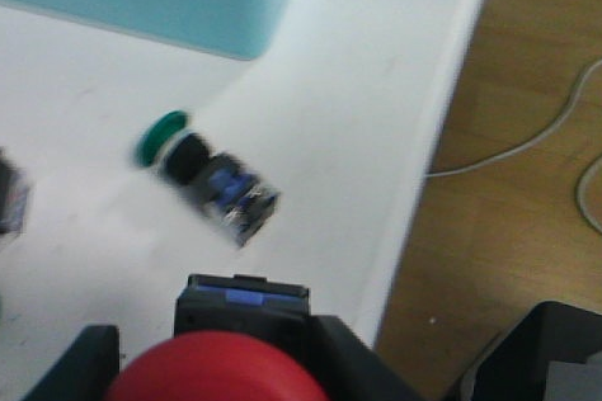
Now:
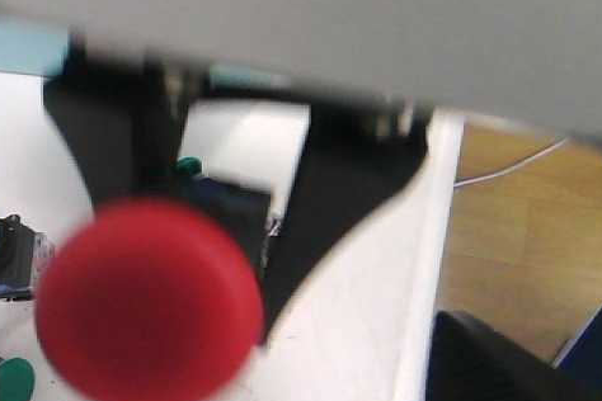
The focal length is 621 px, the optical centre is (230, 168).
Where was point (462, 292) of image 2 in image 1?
[407, 280]
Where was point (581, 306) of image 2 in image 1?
[515, 304]
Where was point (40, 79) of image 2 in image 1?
[31, 16]
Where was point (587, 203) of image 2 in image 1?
[534, 209]
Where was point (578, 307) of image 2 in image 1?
[512, 305]
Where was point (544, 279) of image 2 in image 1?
[485, 276]
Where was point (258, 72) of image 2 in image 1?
moved
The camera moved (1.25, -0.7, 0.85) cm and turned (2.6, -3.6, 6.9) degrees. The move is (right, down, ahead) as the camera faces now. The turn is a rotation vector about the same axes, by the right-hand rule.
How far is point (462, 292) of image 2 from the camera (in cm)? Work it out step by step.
Same point in image 1: (407, 280)
Lens distortion: small
Without the rotation = (407, 280) rotated by (-2.6, 3.6, -6.9) degrees = (466, 287)
Disparity in y = 287 - 292 = -5 px, too small to triangulate
Depth by eye ≈ 107.5 cm
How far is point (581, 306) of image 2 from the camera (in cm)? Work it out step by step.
Same point in image 1: (515, 304)
Lens distortion: small
Without the rotation = (515, 304) rotated by (-2.6, 3.6, -6.9) degrees = (584, 299)
Disparity in y = 299 - 306 = -7 px, too small to triangulate
Depth by eye ≈ 102.4 cm
